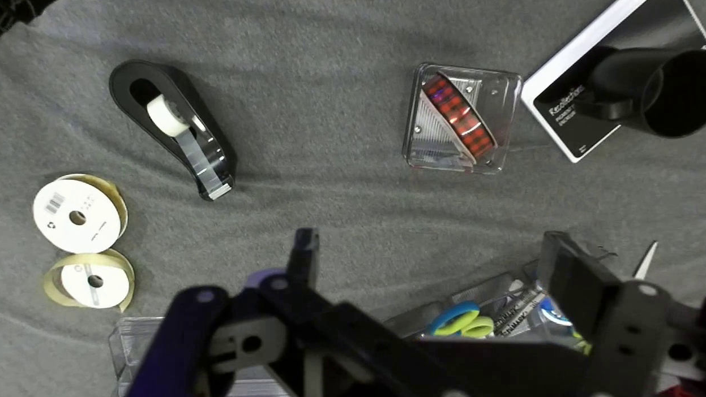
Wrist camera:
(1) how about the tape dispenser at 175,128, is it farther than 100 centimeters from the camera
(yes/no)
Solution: no
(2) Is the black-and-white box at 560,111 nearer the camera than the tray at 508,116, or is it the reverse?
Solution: tray
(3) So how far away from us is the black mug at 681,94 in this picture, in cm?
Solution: 41.5
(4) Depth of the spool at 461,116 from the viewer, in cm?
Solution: 38.3
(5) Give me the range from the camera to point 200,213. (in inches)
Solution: 21.0
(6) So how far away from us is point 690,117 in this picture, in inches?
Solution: 16.0
